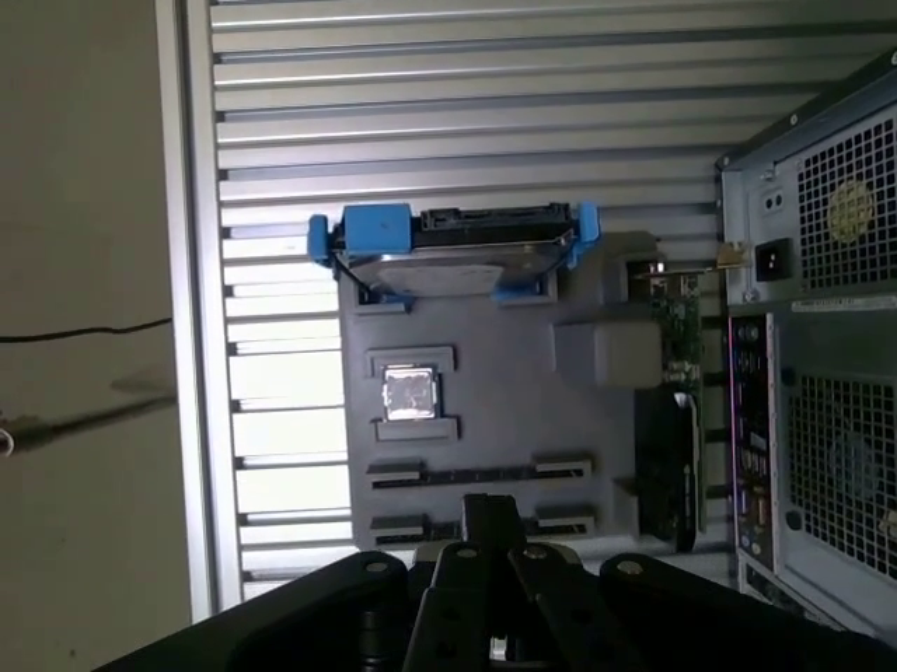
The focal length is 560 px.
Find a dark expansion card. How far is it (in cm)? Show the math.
Location: (672, 464)
Opposite edges: (664, 275), (674, 544)
Apparent size = √((674 − 664)² + (544 − 275)²) = 269 px
True size ≈ 15.2 cm
Depth = focal length × true size ÷ apparent size = 560 × 15.2 ÷ 269 = 31.6 cm
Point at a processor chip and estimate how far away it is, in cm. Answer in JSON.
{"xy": [408, 394], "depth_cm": 36.2}
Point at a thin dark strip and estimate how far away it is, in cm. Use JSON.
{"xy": [477, 475], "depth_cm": 37.0}
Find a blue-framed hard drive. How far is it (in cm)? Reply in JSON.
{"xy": [449, 252], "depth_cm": 22.8}
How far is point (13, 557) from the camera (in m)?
1.182
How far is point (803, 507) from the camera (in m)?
0.301
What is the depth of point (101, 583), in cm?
118.1
